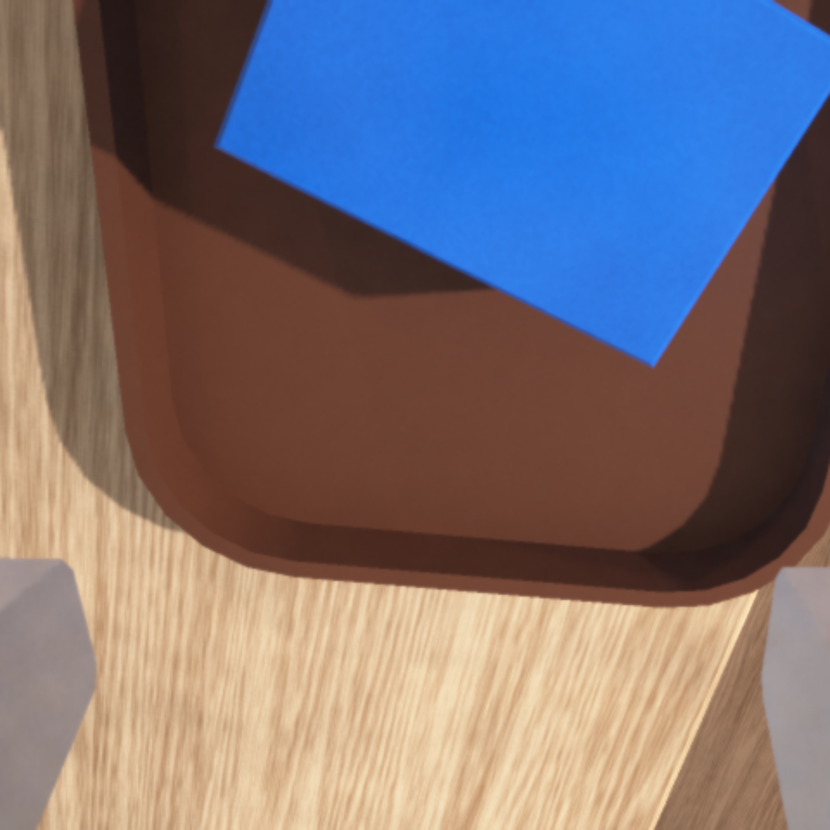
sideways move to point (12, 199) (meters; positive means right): -0.084
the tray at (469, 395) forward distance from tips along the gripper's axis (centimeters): 9.8
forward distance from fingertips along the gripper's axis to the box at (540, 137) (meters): 0.059
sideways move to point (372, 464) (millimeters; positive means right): -24
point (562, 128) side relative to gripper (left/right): right
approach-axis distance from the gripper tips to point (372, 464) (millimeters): 99
